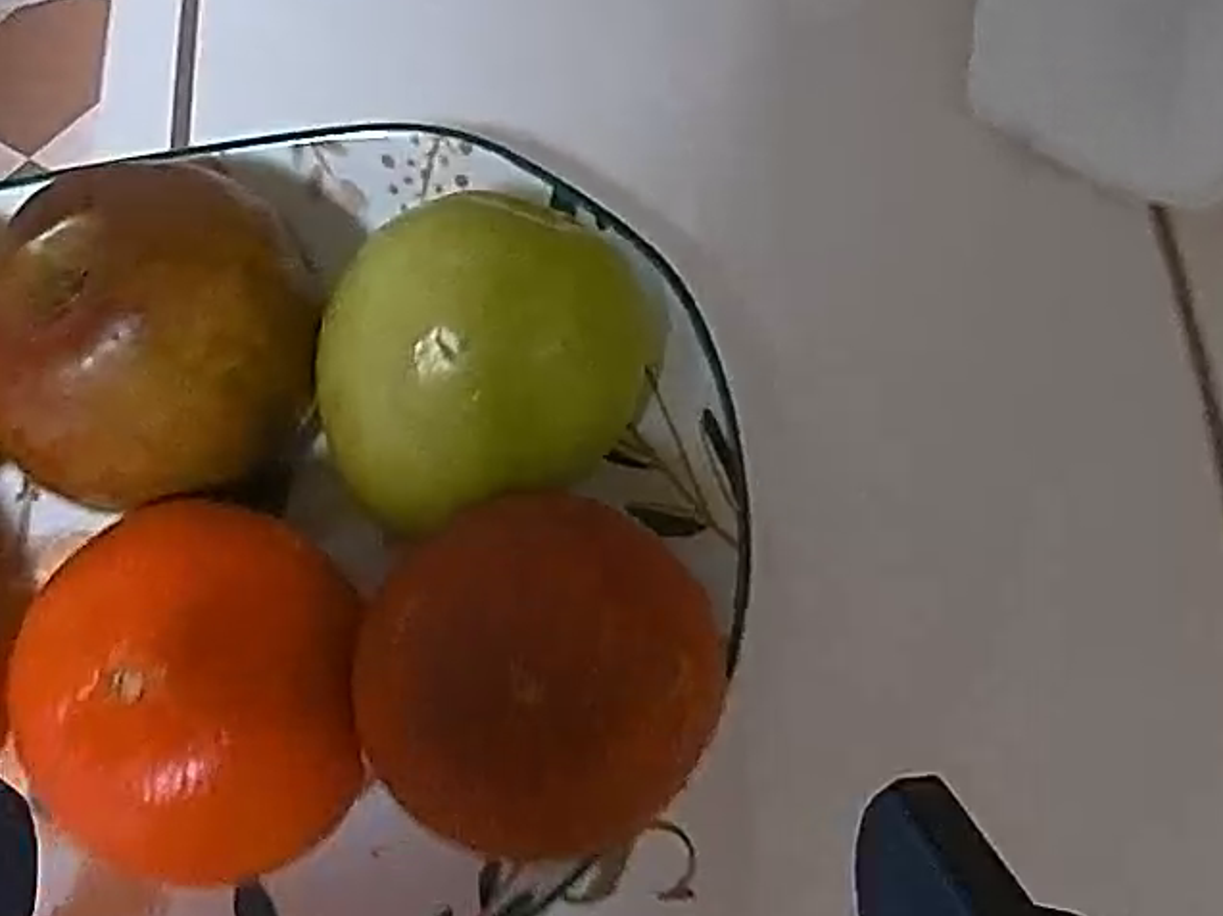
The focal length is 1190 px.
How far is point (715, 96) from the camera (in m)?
0.26
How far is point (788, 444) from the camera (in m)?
0.23
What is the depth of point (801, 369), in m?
0.23
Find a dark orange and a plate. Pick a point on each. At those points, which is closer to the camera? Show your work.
Dark orange: at (177, 694), depth ≈ 17.4 cm
Plate: at (379, 893), depth ≈ 19.7 cm
Compare the depths: 17.4 < 19.7
Closer to the camera: dark orange
